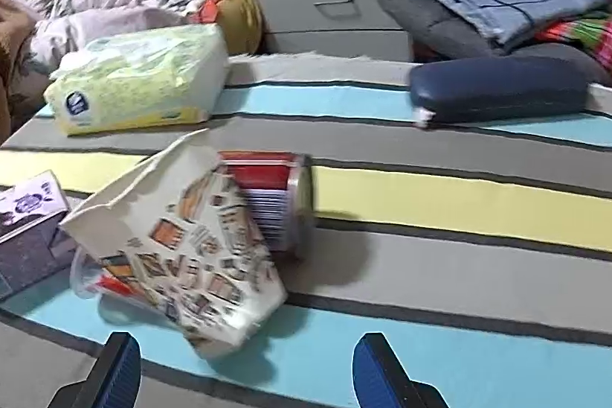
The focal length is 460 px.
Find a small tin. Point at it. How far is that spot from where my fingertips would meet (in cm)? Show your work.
Where the fingertips would meet: pixel (244, 356), depth ≈ 12.9 cm
Small tin: pixel (275, 182), depth ≈ 18.8 cm
Forward = object depth − fingertip depth = 18.8 − 12.9 = 5.9 cm
Right of the fingertips ≈ 1.3 cm
Down from the fingertips ≈ -5.6 cm
Total distance = √(forward² + right² + down²) = √(5.9² + 1.3² + (-5.6)²) = 8.2 cm
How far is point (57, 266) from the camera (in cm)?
24.0
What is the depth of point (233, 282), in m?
0.18
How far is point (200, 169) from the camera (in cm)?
17.8
